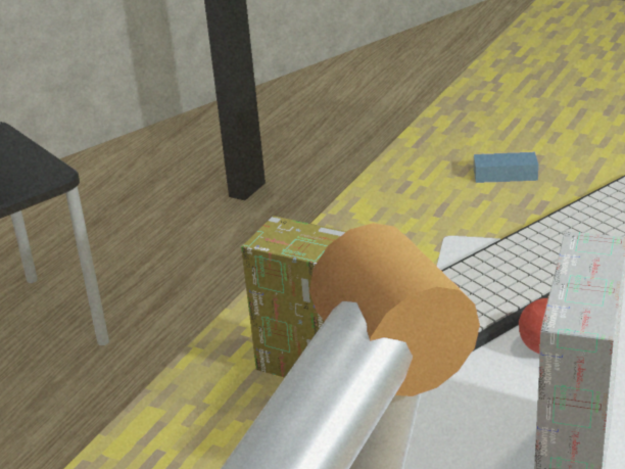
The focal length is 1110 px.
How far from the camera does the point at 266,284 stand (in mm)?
1134

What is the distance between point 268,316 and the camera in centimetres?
115.6

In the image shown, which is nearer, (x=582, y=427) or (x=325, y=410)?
(x=325, y=410)

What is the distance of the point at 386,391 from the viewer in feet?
2.09

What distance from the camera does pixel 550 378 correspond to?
2.937ft

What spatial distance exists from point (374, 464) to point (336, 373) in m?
0.11

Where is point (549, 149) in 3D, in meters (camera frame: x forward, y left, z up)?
(1.593, -0.342, 0.122)

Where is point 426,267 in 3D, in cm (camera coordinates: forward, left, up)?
(66.4, -6.8, -2.0)

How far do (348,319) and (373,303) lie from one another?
0.68 inches

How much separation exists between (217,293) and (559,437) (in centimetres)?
200.2

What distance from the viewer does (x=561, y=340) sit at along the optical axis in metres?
0.87

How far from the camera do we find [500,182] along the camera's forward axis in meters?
1.52

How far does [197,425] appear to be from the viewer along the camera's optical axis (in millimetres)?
1137

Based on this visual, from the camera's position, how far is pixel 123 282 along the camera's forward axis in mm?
2951

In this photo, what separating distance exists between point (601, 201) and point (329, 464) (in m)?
0.92

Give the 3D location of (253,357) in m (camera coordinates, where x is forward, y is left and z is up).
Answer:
(1.227, 0.064, -0.135)

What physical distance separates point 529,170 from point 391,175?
19.2 centimetres

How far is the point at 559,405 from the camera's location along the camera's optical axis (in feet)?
2.98

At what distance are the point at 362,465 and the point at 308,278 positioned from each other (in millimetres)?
411
